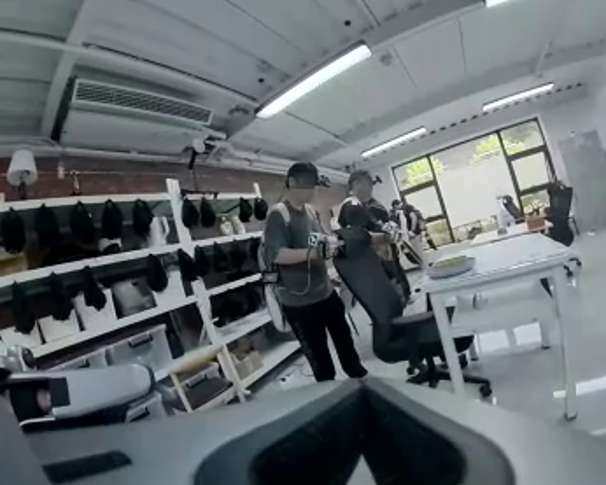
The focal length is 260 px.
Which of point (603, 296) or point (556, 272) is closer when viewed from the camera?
point (556, 272)

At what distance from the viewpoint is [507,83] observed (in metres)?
2.636

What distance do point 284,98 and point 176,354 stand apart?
234.6 centimetres

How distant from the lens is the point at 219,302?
229.8 cm

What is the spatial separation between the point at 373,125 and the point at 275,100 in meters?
2.191

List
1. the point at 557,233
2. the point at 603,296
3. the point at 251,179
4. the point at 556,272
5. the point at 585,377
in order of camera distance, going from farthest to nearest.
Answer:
the point at 251,179 > the point at 557,233 > the point at 603,296 > the point at 585,377 > the point at 556,272

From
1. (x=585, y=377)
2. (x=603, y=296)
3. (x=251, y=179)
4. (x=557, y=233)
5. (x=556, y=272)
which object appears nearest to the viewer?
(x=556, y=272)

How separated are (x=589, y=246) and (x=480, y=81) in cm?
294.0

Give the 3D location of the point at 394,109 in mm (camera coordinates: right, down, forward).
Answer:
(1341, -2077, 3628)

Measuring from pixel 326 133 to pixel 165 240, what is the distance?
2.937 metres

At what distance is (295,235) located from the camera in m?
1.639

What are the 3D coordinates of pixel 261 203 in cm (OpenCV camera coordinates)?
(-44.7, -41.4, 286.0)

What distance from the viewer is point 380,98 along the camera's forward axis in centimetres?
328.8

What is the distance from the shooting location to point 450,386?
4.306ft

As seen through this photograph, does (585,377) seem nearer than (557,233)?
Yes

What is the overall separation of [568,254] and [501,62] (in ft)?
11.448

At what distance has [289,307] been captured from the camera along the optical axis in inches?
64.33

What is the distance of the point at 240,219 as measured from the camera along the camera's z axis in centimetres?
270.9

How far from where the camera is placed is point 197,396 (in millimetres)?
1559

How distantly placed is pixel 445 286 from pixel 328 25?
2306 millimetres

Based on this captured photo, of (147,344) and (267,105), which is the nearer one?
(147,344)

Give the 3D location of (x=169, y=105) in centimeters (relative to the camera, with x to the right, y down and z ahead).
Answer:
(-123.4, -120.6, 218.0)

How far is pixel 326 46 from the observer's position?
217.9 centimetres
